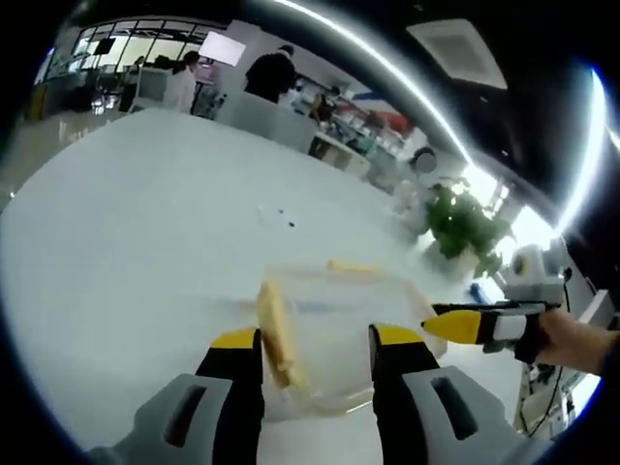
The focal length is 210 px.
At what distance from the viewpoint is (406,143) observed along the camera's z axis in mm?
4652

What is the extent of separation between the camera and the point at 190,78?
1215 mm

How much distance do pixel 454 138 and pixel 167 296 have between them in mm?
5325

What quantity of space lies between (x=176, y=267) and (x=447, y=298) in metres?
0.545

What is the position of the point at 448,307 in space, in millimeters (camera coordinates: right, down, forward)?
(159, 90, 200)

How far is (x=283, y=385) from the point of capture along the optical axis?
0.287 ft

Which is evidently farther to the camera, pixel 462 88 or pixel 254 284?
pixel 462 88

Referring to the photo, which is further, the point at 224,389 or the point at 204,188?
the point at 204,188

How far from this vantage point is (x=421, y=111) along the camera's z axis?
4.000 metres

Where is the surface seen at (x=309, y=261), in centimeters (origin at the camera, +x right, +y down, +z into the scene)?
(-0.9, 3.9, 28.0)

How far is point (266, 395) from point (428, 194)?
772 mm

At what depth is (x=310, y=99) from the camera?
3861 millimetres

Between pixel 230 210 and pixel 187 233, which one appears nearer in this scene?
pixel 187 233

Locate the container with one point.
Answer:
(334, 334)

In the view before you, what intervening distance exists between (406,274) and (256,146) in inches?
22.53

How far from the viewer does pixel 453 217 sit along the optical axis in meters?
0.547

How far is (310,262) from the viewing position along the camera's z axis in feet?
0.918

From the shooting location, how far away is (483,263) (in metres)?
0.551
